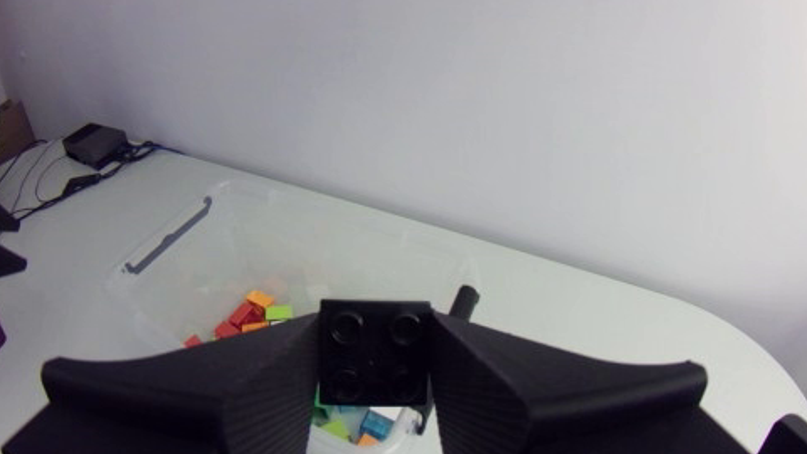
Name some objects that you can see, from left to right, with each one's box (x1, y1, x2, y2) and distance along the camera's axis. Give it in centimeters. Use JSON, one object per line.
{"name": "black power adapter", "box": [62, 123, 129, 172], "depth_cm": 74.8}
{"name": "colorful toy brick", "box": [227, 301, 266, 330], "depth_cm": 42.3}
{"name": "colorful toy brick", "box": [360, 410, 393, 441], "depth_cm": 31.1}

